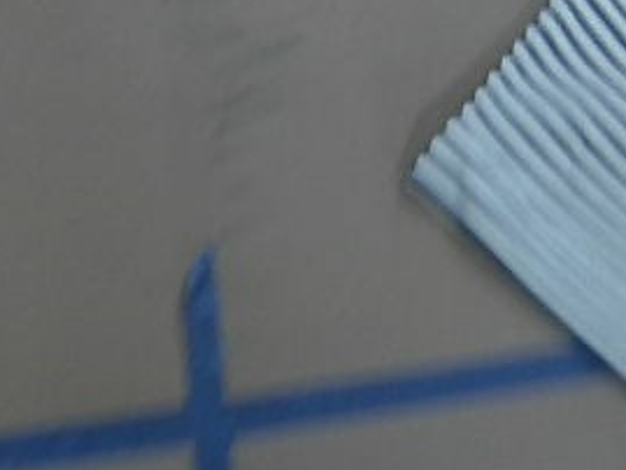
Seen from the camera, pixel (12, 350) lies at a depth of 266 mm.
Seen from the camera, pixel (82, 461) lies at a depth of 269 mm.
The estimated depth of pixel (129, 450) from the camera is 272 mm.
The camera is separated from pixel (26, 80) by 270 mm.
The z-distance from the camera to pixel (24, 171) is 268 mm.
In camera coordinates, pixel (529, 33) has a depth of 303 mm.
